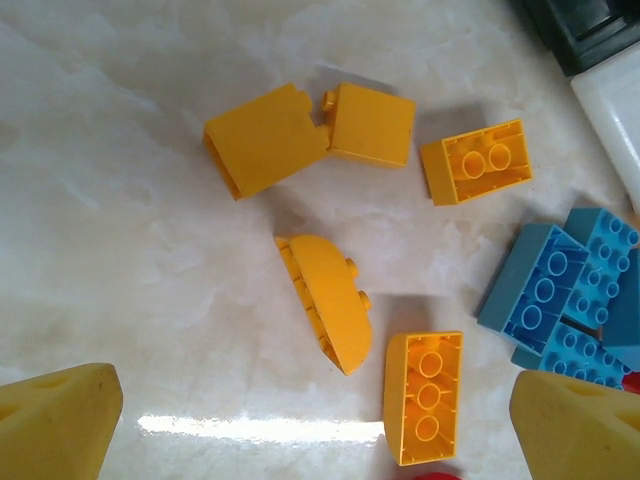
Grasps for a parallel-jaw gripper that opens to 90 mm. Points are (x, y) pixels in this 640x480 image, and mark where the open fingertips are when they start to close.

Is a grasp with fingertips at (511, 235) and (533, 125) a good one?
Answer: No

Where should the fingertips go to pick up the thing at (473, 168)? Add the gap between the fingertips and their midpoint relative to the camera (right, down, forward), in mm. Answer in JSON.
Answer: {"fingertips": [[454, 114], [476, 214]], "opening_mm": 54, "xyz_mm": [80, -41, 206]}

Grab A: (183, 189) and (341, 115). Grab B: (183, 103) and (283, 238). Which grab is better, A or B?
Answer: A

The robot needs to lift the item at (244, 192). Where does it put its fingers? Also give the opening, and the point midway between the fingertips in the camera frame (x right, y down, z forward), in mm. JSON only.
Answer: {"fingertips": [[235, 89], [292, 202]], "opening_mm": 54, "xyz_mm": [-21, -42, 174]}

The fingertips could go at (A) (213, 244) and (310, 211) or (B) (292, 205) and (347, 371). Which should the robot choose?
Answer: B

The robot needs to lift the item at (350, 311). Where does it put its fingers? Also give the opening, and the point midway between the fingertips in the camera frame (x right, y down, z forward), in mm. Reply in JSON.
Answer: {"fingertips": [[280, 310], [366, 267]], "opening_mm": 46, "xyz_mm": [5, 21, 186]}

